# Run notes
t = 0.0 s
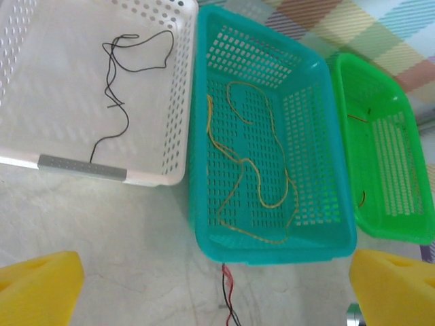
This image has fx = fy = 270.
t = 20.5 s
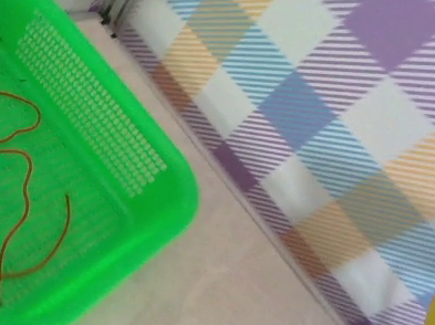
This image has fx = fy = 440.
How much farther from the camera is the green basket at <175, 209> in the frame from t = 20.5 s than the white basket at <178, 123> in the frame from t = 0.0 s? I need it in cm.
10.4 cm.

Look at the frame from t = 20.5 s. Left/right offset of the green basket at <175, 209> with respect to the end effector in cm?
Left 2.7 cm.

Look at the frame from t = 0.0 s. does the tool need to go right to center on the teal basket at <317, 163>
Yes.

